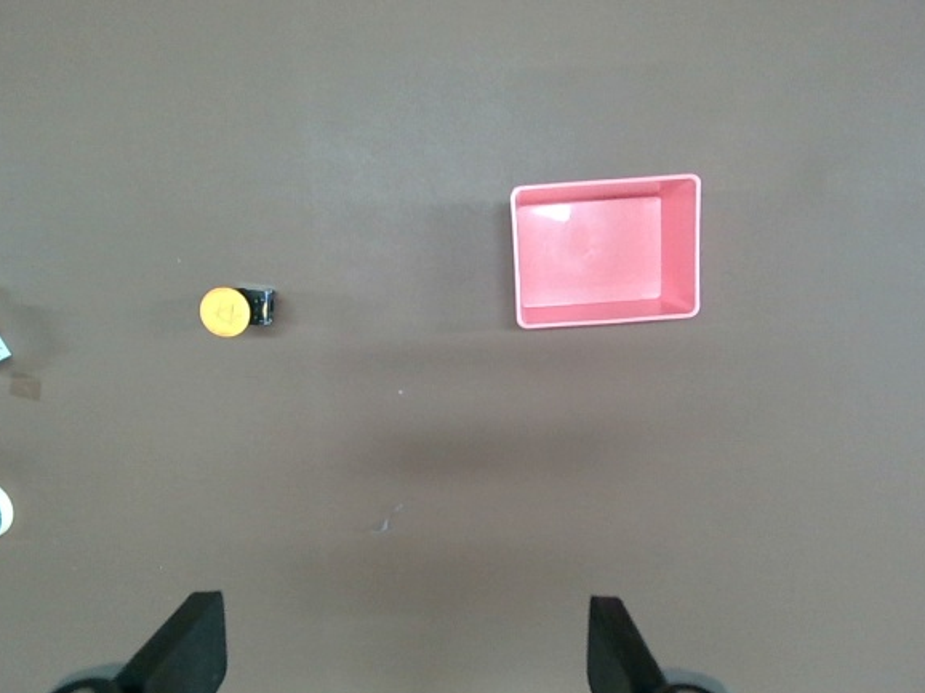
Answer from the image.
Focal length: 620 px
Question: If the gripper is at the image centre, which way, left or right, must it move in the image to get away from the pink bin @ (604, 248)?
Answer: left

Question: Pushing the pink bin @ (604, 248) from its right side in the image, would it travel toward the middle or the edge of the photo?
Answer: the middle

